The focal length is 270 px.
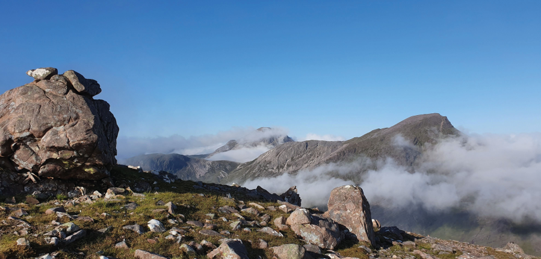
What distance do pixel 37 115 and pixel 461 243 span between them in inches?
1740

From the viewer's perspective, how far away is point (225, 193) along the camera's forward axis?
115ft

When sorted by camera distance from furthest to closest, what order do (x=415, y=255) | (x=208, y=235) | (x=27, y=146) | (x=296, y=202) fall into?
(x=296, y=202) > (x=27, y=146) > (x=415, y=255) > (x=208, y=235)

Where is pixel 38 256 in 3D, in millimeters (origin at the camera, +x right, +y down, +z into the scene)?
(-9924, 5438, 11742)

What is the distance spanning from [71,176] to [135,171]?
39.1ft

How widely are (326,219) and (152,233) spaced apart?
42.4 ft

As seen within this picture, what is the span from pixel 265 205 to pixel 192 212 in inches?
342

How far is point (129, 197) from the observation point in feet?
80.5

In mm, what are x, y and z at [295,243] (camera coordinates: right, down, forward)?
(1588, 7164, 17266)

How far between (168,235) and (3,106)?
82.5 ft

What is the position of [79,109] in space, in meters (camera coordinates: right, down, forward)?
(-19.32, -1.97, 27.75)

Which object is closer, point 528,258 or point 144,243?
point 144,243

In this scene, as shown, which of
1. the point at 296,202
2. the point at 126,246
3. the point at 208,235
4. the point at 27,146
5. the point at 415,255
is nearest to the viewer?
the point at 126,246

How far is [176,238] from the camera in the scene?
15.4 m

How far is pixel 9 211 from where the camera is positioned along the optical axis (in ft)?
56.2

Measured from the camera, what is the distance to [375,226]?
109 ft

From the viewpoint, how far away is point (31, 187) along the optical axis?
81.1 ft

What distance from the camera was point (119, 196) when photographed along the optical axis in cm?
2419

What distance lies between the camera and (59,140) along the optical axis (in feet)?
83.5

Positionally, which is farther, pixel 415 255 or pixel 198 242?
pixel 415 255

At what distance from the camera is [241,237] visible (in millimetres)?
17484

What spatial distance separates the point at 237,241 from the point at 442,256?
56.4 feet

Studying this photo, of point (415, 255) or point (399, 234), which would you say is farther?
point (399, 234)
